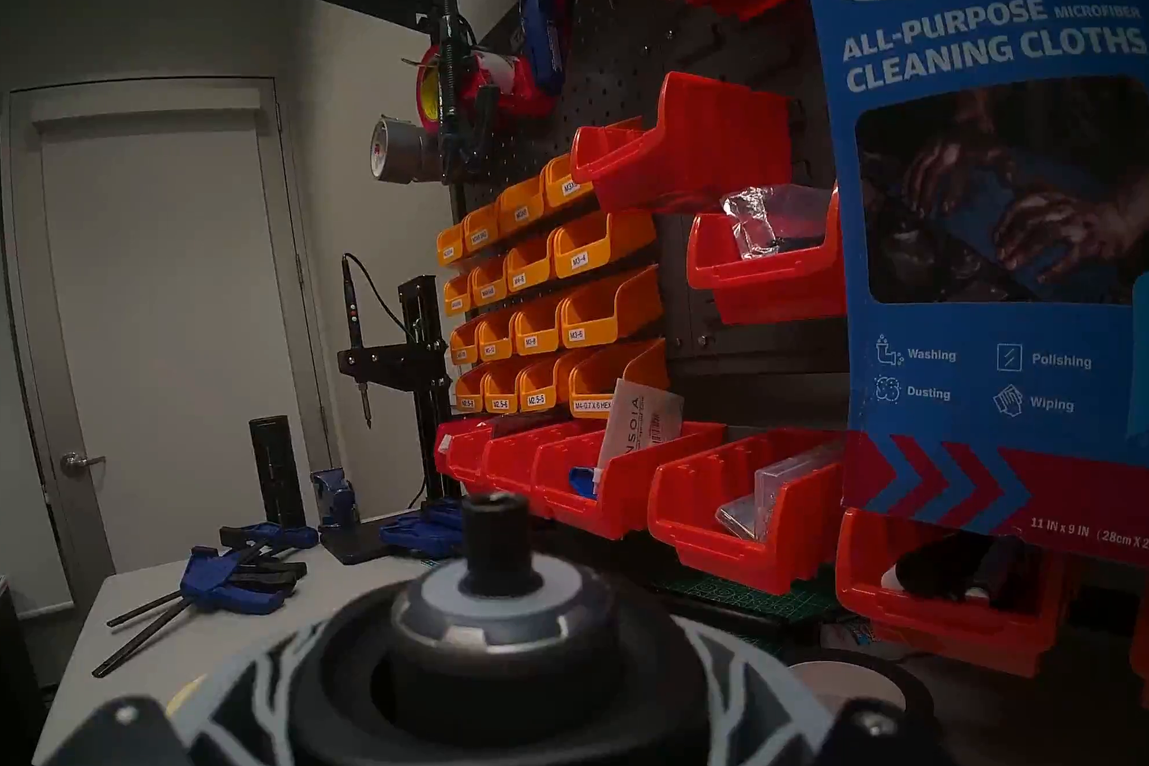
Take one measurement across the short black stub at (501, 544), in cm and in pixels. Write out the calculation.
Physical size: about 1.1 cm
Opposite edges: (463, 545), (531, 544)
Size in pixels = sqrt((531 - 463)^2 + (545 - 544)^2) = 68 px
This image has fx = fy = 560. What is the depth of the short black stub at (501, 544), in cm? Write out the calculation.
Depth = focal length * physical size / size in pixels = 560 * 1.1 / 68 = 9.1 cm
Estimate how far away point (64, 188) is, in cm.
185.7
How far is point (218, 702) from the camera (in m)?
0.079
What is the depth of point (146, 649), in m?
0.537
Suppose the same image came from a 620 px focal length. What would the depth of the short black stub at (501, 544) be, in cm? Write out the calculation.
Depth = focal length * physical size / size in pixels = 620 * 1.1 / 68 = 10.0 cm
